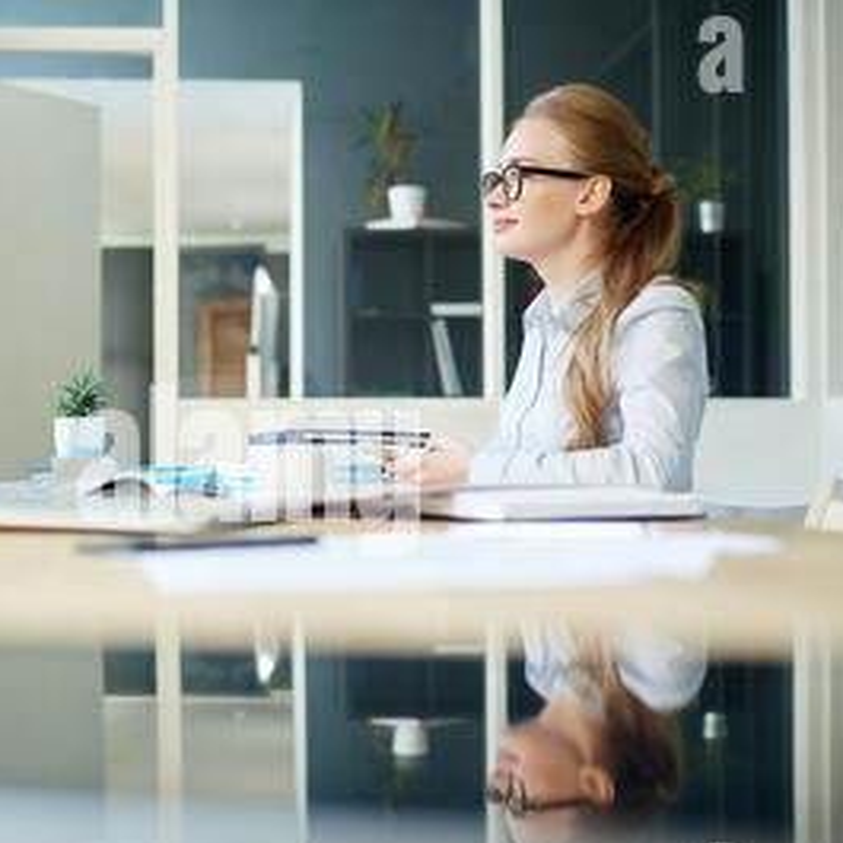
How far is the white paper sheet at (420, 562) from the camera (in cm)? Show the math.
Edges: (143, 574), (778, 550)
Real size ≈ 34.3 cm
Size in the image = √((778 - 143)² + (574 - 550)²) = 635 px
Focal length ≈ 1240 px
Distance from the camera = focal length × real size / size in the image = 1240 × 34.3 / 635 = 67.0 cm
